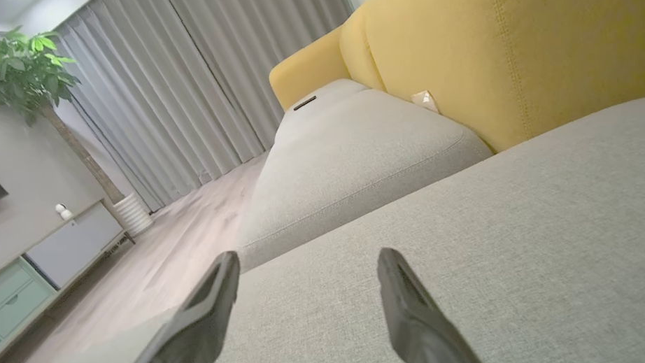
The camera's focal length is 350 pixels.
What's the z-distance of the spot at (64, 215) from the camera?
approximately 282.8 centimetres
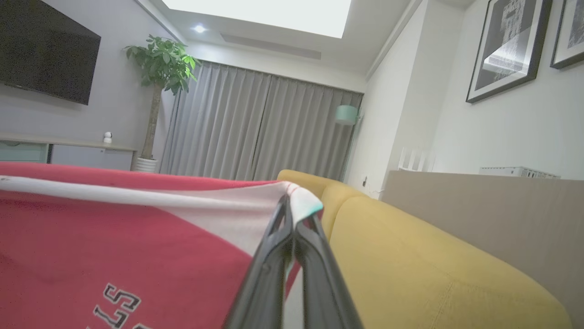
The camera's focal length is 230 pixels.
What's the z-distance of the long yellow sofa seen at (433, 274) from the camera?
approximately 43.4 centimetres
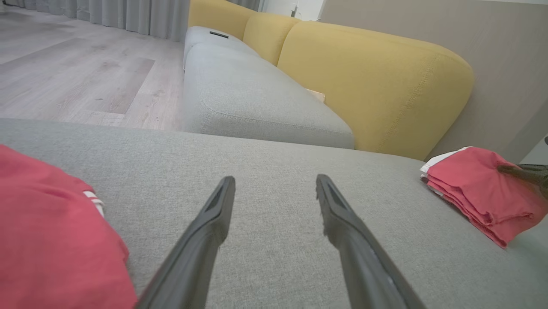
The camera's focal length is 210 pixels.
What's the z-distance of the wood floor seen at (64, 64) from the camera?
approximately 128.2 centimetres
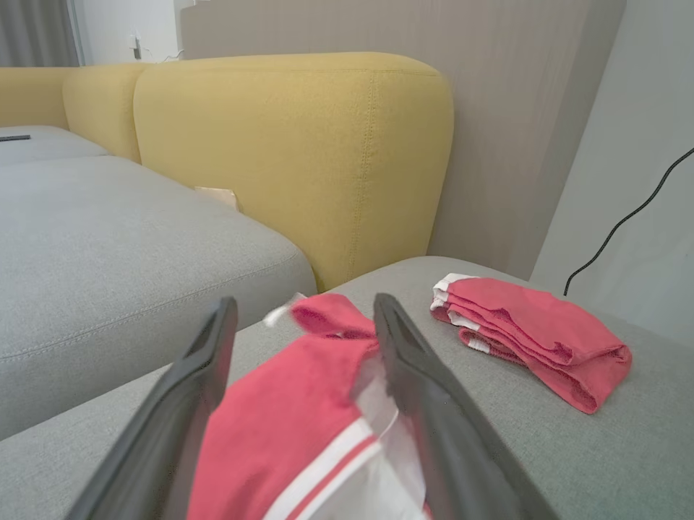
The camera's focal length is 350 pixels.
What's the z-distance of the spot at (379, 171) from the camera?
approximately 64.7 centimetres
